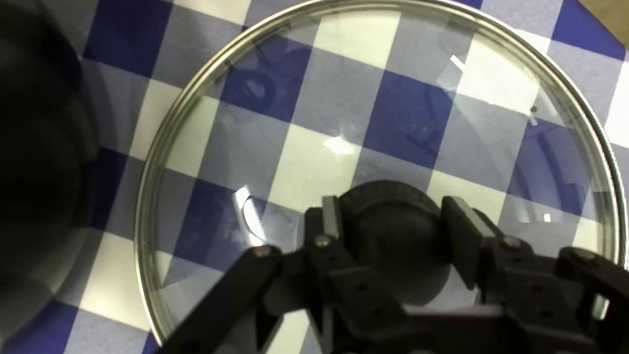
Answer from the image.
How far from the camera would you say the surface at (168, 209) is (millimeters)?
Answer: Around 212 mm.
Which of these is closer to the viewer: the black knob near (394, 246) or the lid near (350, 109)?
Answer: The black knob.
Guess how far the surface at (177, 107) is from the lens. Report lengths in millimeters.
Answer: Around 205 mm.
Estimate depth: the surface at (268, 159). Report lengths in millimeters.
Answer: Around 207 mm.
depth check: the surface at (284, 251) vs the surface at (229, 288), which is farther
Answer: The surface at (284, 251).
